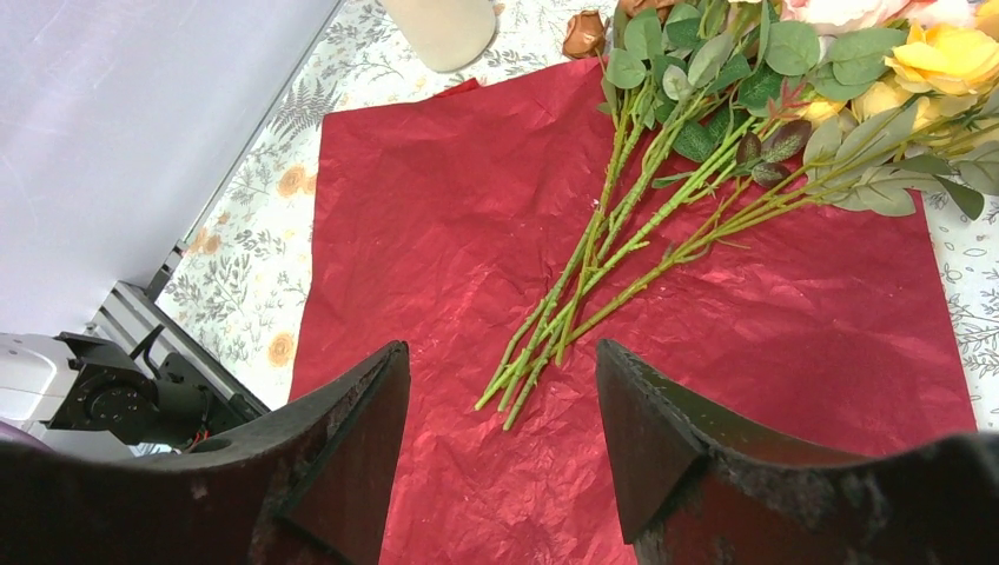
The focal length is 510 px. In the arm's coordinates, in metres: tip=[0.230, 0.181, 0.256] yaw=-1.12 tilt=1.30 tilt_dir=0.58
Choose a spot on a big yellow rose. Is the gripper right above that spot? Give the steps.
Big yellow rose: pixel (945, 61)
Going straight down, the gripper lands at: (653, 438)
Gap right in the image ≈ 0.208 m
Gap up in the image ≈ 0.203 m
Image right, in the arm's axes = (cos(yaw), sin(yaw)) = (cos(-1.12), sin(-1.12)) = (0.436, -0.900)
Image up, in the arm's axes = (-sin(yaw), cos(yaw)) = (0.900, 0.436)
Move = gap right · image right + gap up · image up = 0.208 · (0.436, -0.900) + 0.203 · (0.900, 0.436) = (0.273, -0.099) m
Goal = tip + move = (0.230, 0.181) + (0.273, -0.099) = (0.503, 0.082) m
Distance to move = √(0.273² + (-0.099)²) = 0.290 m
Lined up (within 0.02 m)? 0.290 ≥ 0.02, so no
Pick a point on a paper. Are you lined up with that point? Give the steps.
Paper: pixel (795, 324)
Going straight down, the gripper lands at: (653, 438)
Gap right in the image ≈ 0.103 m
Gap up in the image ≈ 0.069 m
Image right, in the arm's axes = (cos(yaw), sin(yaw)) = (cos(-1.12), sin(-1.12)) = (0.436, -0.900)
Image up, in the arm's axes = (-sin(yaw), cos(yaw)) = (0.900, 0.436)
Move = gap right · image right + gap up · image up = 0.103 · (0.436, -0.900) + 0.069 · (0.900, 0.436) = (0.107, -0.063) m
Goal = tip + move = (0.230, 0.181) + (0.107, -0.063) = (0.337, 0.118) m
Distance to move = √(0.107² + (-0.063)²) = 0.124 m
Lined up (within 0.02 m)? 0.124 ≥ 0.02, so no
